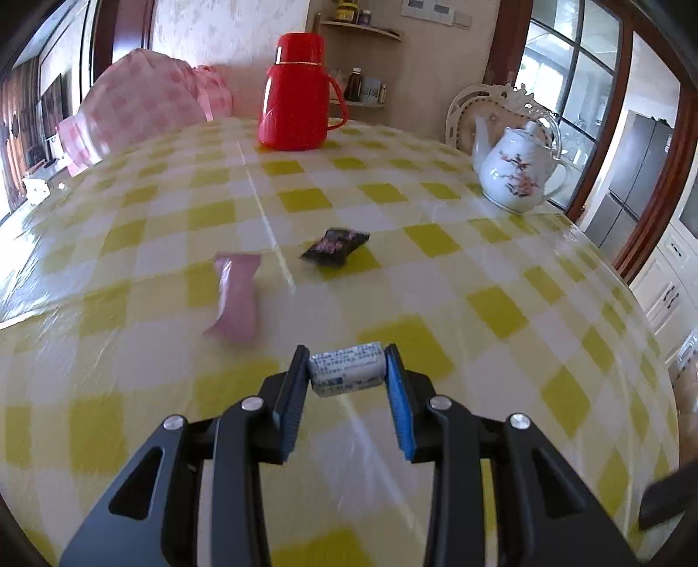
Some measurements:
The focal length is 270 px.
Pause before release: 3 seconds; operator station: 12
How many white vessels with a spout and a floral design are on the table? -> There is one such vessel on the table.
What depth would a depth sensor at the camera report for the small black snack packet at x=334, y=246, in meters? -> Roughly 0.224 m.
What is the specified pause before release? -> The specified pause before release is 3 seconds.
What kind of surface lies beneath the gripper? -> The surface is a table covered with a yellow and white checked tablecloth.
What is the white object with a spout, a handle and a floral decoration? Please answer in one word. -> Teapot
